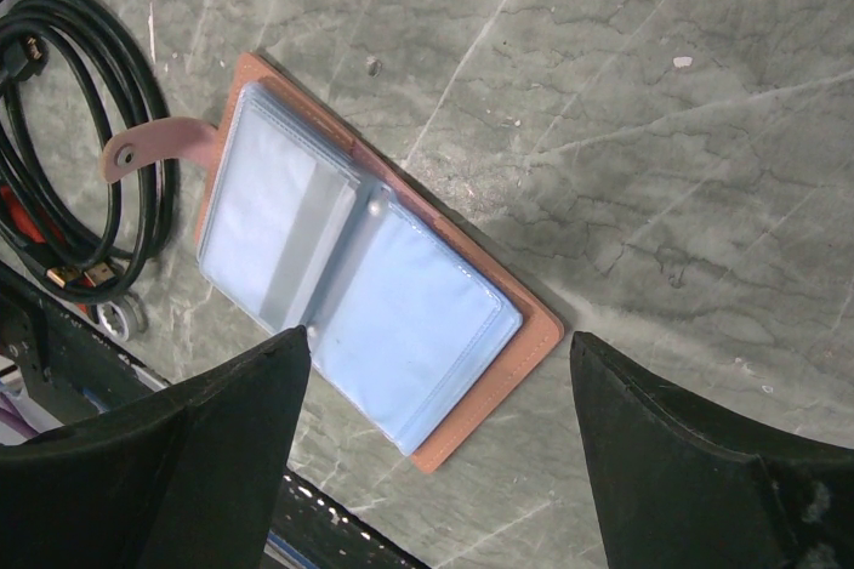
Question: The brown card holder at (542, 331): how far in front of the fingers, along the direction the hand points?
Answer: 19 millimetres

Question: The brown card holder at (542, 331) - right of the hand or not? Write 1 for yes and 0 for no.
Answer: 1

